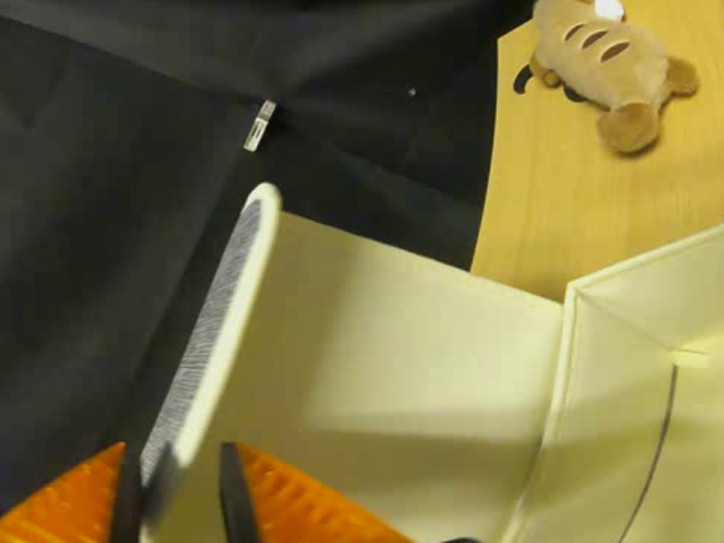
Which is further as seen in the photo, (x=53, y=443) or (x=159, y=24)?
(x=159, y=24)

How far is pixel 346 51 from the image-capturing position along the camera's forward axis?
2.513ft

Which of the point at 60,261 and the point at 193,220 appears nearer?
the point at 60,261

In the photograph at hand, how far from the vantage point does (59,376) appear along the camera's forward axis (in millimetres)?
662

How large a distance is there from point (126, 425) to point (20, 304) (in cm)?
29.3

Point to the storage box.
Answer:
(720, 434)

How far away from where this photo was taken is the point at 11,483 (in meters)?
0.603

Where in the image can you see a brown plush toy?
(608, 60)

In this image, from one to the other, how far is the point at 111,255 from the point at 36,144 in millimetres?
270

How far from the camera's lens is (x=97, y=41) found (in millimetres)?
732

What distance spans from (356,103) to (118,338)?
63.7cm

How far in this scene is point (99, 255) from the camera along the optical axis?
71.0 cm

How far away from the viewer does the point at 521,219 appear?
0.538 m

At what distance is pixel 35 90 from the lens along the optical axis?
2.237 ft

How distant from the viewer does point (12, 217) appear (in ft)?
2.131

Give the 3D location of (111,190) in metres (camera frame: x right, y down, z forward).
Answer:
(-0.409, -0.155, 0.727)

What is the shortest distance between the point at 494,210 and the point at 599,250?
191mm

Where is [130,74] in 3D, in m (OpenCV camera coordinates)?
(-0.396, -0.419, 0.755)
